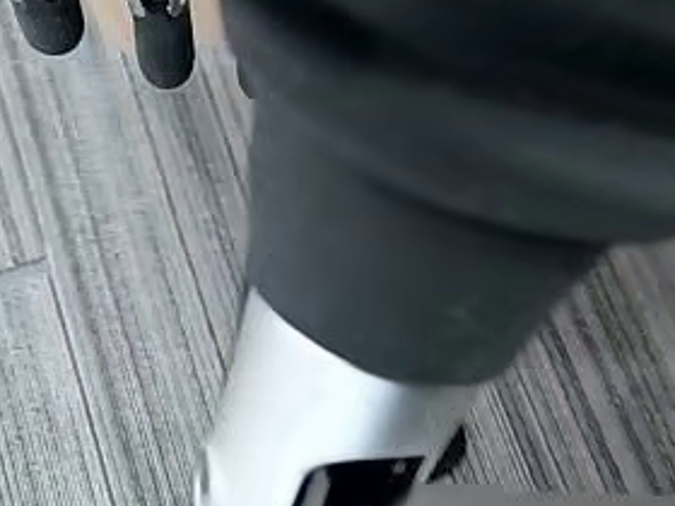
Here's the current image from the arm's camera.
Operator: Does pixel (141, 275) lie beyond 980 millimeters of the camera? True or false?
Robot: False.
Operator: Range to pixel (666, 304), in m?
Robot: 0.590 meters.
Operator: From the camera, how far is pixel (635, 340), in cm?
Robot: 58.4 centimeters.
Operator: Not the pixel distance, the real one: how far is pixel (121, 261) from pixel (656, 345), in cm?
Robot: 39.9 centimeters.
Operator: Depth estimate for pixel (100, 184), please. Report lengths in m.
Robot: 0.593 meters.
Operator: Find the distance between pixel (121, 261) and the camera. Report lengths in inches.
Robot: 22.9 inches.
